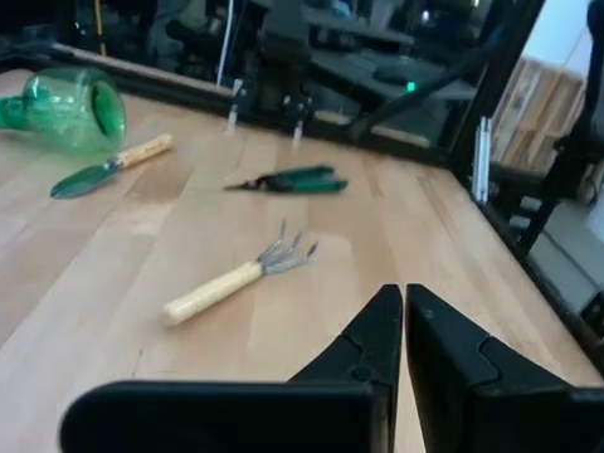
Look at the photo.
Prompt: If the items were numbered upward starting from the bottom of the picture, which of the light wooden handle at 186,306 or the translucent green spray bottle at 69,108 gets the smaller number?
Response: the light wooden handle

Prompt: Which direction, left or right, is a sideways-moving arm going if it passes over the translucent green spray bottle at 69,108 before the light wooden handle?
Response: right

Prompt: Sweeping a vertical line from the image's left edge toward its right, would it reach the light wooden handle before the translucent green spray bottle at 69,108?
Response: no

